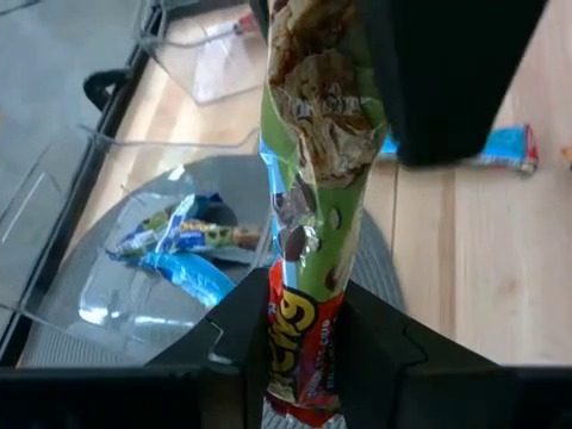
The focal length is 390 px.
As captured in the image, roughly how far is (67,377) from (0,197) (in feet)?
8.18

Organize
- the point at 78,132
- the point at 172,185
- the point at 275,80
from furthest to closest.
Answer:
1. the point at 78,132
2. the point at 172,185
3. the point at 275,80

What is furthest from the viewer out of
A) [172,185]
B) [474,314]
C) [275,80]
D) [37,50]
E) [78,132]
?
[37,50]

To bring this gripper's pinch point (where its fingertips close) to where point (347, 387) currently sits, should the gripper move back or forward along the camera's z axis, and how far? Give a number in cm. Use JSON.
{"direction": "back", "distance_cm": 3.0}

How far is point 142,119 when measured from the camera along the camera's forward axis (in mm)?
498

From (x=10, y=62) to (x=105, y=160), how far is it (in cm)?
308.8

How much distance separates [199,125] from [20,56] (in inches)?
122.74

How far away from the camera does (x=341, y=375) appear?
0.270 feet

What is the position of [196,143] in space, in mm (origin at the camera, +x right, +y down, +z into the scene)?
(-104, -82, 439)

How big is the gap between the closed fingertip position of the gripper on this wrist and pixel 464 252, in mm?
220

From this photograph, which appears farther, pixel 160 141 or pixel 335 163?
pixel 160 141

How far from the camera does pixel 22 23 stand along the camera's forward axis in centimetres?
299.7

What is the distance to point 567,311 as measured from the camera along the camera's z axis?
0.25 metres

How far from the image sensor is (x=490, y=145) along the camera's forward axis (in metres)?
0.30

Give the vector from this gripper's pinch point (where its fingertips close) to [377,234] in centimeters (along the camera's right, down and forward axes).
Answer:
(7.0, -0.4, 20.7)

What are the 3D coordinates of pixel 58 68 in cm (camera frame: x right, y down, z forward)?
(-149.6, -96.1, 243.0)

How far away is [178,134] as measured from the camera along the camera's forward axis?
45.9 cm

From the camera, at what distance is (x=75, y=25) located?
2.65m

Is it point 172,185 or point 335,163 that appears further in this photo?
point 172,185

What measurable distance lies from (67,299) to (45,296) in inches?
1.39

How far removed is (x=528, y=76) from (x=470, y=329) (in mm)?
225

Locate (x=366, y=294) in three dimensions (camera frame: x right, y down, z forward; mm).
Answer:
(18, 18, 88)

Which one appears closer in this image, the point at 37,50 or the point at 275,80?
the point at 275,80

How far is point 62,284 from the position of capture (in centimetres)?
40.4

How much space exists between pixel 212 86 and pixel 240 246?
25.1 centimetres

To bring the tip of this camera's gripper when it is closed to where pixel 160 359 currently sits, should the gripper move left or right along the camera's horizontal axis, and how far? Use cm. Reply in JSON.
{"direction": "left", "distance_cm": 2.2}

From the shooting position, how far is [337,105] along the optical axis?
67mm
